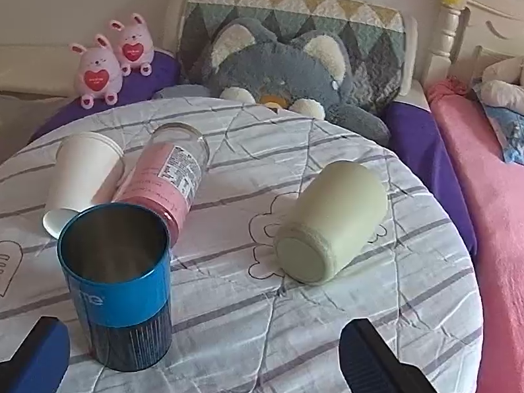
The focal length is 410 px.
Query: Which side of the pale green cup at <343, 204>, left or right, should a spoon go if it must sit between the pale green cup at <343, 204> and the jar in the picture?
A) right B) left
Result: B) left
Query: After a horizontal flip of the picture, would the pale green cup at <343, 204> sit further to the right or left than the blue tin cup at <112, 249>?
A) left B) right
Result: A) left
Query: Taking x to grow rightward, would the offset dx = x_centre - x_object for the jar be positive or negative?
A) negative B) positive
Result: B) positive
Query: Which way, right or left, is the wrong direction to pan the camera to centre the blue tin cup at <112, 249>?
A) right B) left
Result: A) right
